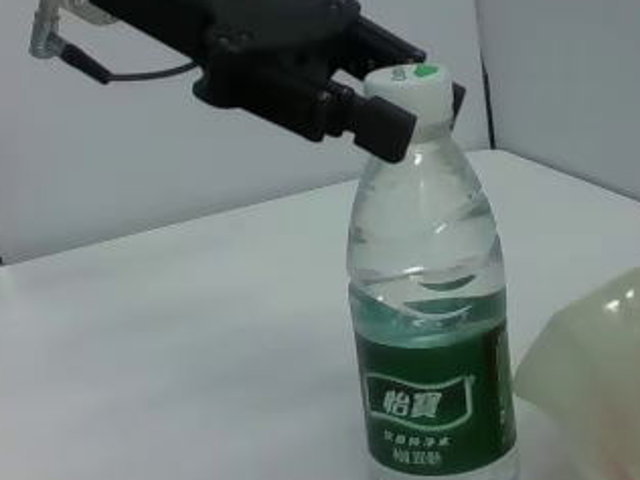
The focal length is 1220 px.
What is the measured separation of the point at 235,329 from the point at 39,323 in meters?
0.134

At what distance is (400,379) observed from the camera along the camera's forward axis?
463mm

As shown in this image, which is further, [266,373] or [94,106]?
[94,106]

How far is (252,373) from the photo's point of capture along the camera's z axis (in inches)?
25.85

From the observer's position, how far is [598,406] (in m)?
0.504

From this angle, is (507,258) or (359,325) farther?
(507,258)

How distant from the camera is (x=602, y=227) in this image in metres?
0.788

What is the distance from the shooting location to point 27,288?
0.831m

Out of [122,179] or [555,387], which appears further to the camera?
[122,179]

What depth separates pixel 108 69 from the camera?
2.885ft

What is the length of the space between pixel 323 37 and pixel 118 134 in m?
0.473

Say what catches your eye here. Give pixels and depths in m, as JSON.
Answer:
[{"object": "fruit plate", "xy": [618, 387], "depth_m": 0.520}]

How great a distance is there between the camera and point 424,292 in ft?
1.483

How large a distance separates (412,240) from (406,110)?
4.8 centimetres

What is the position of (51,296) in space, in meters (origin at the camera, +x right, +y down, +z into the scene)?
(-0.175, 0.037, 0.811)

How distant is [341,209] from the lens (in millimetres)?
902

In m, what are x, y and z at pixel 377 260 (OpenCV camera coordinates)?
(0.021, 0.008, 0.454)

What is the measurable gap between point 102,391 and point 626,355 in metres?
0.282
